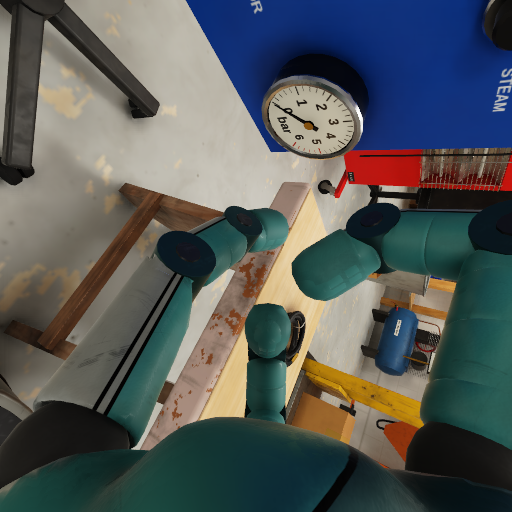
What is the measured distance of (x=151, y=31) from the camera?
2.459ft

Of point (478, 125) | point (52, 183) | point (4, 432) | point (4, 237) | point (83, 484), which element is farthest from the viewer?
point (52, 183)

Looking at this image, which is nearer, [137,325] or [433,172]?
[137,325]

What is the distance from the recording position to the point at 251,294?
412 mm

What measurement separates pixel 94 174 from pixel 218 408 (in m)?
0.599

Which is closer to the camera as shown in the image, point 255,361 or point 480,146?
point 255,361

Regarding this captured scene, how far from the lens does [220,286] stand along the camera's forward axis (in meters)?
1.159

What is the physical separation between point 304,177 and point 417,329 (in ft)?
9.568

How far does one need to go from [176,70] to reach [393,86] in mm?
857

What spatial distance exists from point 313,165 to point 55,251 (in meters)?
1.353

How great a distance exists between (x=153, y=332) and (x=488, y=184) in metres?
1.761

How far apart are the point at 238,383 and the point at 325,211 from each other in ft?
5.426

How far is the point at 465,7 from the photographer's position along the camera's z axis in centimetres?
11.1

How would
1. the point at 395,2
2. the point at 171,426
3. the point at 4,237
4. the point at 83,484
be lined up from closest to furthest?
the point at 83,484 → the point at 395,2 → the point at 171,426 → the point at 4,237

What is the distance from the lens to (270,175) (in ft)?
4.313

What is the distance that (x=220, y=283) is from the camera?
115.6 cm

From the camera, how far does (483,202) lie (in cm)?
179.0

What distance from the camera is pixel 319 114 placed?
0.159 meters

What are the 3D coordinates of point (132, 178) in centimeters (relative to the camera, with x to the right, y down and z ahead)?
(-32.3, -20.3, 77.6)

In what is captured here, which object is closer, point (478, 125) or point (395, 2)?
point (395, 2)

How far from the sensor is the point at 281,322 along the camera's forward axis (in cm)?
11.4

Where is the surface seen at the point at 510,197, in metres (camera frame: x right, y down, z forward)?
(1.470, -0.338, 1.714)

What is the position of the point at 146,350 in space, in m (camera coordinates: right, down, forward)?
(-0.023, 0.019, 0.061)
